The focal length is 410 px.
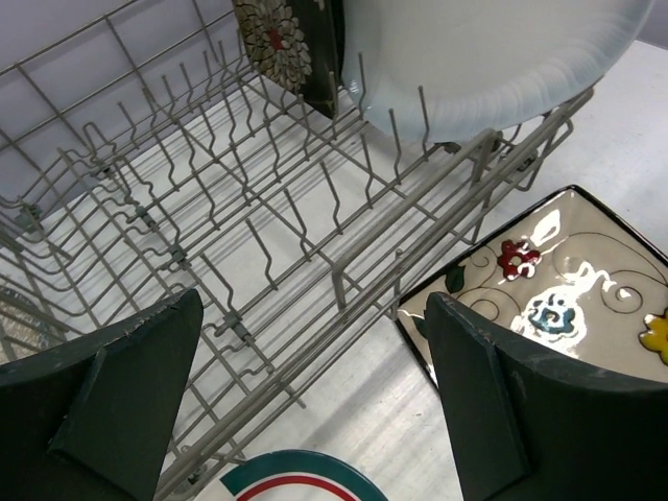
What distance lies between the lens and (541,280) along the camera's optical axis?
36.8 centimetres

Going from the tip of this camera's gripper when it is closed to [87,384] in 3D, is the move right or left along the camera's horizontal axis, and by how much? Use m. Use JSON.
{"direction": "left", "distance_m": 0.043}

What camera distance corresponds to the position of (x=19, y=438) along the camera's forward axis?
6.4 centimetres

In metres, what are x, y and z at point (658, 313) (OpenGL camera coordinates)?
(0.266, -0.047, -0.325)

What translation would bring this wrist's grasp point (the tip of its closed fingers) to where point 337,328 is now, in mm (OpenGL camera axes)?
(13, -30, -110)

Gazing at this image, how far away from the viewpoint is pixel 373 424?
1.171 ft

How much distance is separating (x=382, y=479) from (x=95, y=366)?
0.313 meters

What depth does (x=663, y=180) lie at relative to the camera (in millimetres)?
440

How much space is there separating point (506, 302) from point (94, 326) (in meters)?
0.422

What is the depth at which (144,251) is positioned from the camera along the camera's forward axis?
456mm

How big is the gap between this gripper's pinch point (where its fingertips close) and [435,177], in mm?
118

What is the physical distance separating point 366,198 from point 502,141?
0.165 metres

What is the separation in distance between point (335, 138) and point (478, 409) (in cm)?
44.6

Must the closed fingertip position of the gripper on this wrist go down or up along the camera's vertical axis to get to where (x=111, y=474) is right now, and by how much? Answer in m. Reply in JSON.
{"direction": "down", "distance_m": 0.032}

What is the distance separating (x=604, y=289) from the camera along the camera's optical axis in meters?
0.346

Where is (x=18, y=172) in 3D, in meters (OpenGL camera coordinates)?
(-0.376, 0.100, -0.494)

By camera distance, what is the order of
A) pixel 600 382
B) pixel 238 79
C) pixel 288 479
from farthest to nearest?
pixel 238 79 → pixel 288 479 → pixel 600 382

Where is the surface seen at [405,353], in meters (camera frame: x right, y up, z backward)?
(0.075, -0.093, -0.384)

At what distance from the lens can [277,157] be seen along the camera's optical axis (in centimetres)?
50.2

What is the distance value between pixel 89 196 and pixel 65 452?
528 mm

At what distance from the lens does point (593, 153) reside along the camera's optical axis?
471 millimetres

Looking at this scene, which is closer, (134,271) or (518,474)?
(518,474)

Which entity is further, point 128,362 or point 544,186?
point 544,186

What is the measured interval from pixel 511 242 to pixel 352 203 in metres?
0.176

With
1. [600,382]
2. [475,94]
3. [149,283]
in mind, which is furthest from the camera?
[149,283]

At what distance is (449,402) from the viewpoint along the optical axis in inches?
4.78

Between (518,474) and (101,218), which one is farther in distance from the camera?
(101,218)
